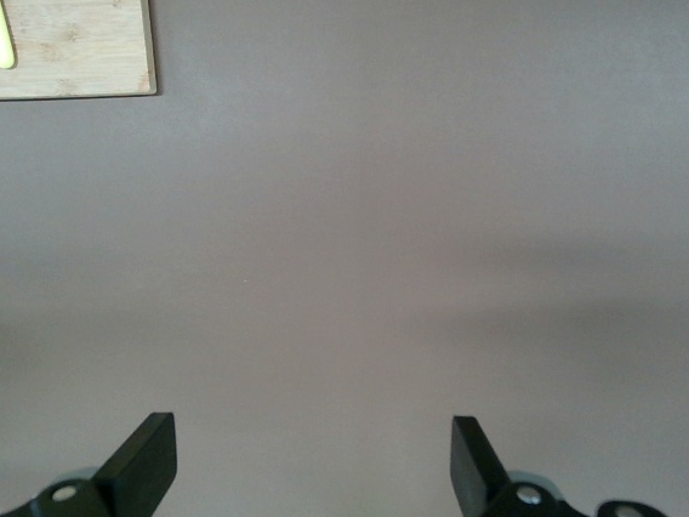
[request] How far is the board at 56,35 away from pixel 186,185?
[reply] around 20.6 cm
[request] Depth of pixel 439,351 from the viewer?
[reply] around 57.8 cm
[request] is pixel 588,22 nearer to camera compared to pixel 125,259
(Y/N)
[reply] Y
